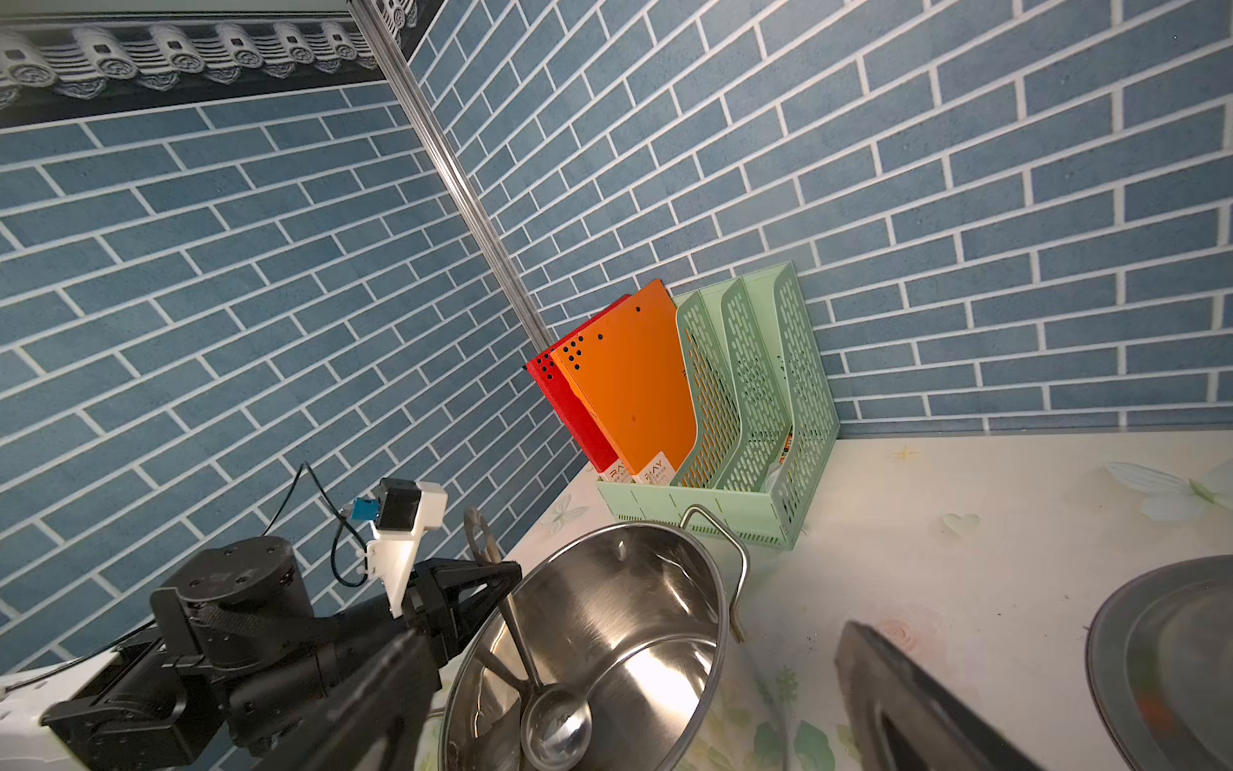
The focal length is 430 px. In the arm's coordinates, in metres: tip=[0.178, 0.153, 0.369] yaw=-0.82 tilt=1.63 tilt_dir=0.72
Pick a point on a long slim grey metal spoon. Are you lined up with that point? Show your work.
Long slim grey metal spoon: at (522, 641)
Going straight down, the gripper lands: below the image
Offset right in the image ≈ -0.223 m
Offset up in the image ≈ 0.251 m
Image right, in the arm's axes = (cos(yaw), sin(yaw)) = (cos(-0.82), sin(-0.82)) = (0.682, -0.731)
Image up, in the arm's axes = (-sin(yaw), cos(yaw)) = (0.731, 0.682)
Move = offset right * image right + offset up * image up = -0.223 * (0.682, -0.731) + 0.251 * (0.731, 0.682) = (0.031, 0.334) m
Target = tip + move = (0.178, 0.153) + (0.031, 0.334) = (0.209, 0.487) m
Distance to move = sqrt(0.031^2 + 0.334^2) = 0.335 m
Lined up (within 0.02 m)? 0.335 >= 0.02, so no
